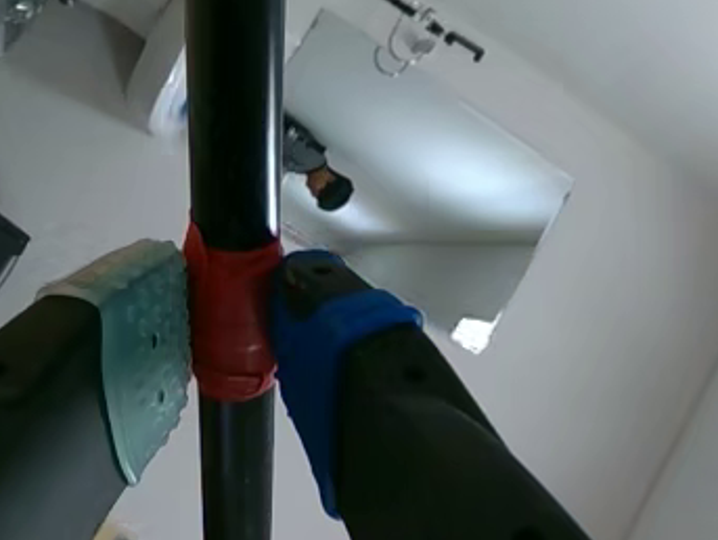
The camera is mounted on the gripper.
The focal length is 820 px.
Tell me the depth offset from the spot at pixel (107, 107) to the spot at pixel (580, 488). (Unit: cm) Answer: 34
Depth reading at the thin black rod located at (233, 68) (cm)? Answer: 10
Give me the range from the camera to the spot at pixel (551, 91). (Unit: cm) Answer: 253
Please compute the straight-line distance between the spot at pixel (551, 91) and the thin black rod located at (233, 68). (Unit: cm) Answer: 256
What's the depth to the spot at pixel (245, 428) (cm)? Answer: 13
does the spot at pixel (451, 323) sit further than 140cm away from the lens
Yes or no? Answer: Yes.
